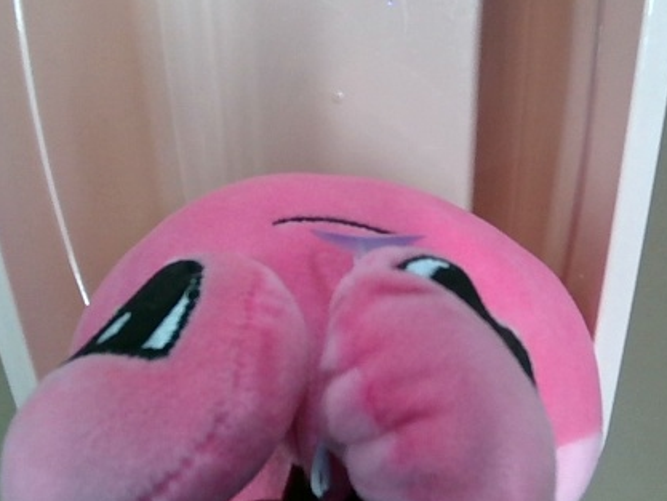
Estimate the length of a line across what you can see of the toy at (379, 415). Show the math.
True size ≈ 14.2 cm
Edge pixels: (81, 322), (588, 481)
Size in pixels = √((588 − 81)² + (481 − 322)²) = 531 px
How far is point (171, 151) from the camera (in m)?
0.34
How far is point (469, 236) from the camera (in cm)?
15.9
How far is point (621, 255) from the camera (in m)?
0.22
